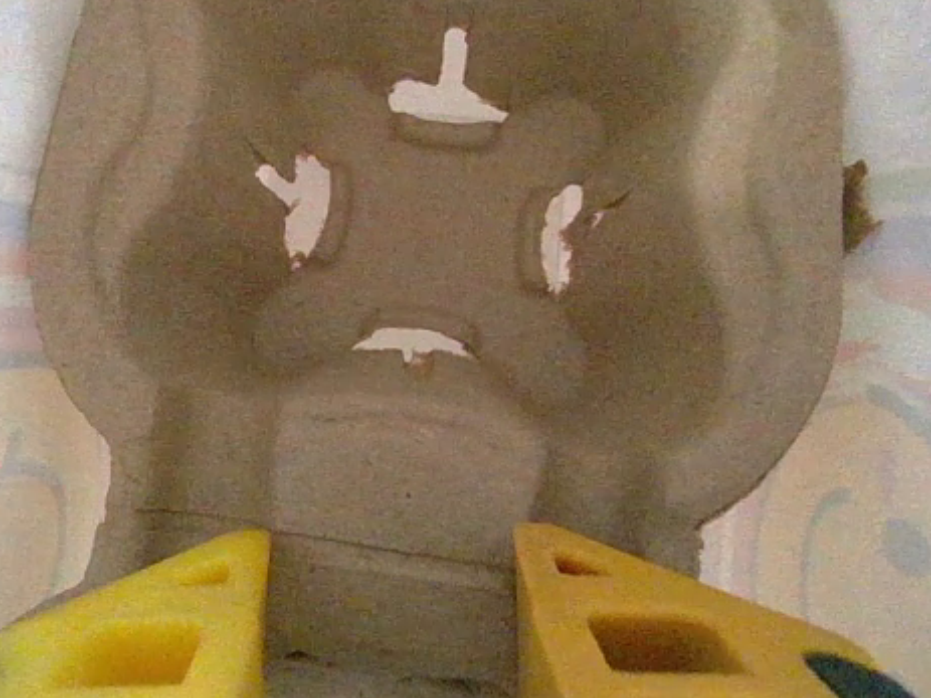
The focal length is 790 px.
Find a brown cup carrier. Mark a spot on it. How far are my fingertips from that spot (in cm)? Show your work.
Where the fingertips would meet: pixel (391, 576), depth: about 9.3 cm
Brown cup carrier: pixel (592, 204), depth: about 14.0 cm
Ahead = object depth - fingertip depth = 14.0 - 9.3 = 4.7 cm
Right of the fingertips: about 3.6 cm
Down from the fingertips: about -4.8 cm
Total distance = sqrt(ahead^2 + right^2 + down^2) = sqrt(4.7^2 + 3.6^2 + (-4.8)^2) = 7.6 cm
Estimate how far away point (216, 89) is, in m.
0.117
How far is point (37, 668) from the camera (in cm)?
6.3
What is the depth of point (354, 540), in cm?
9.0
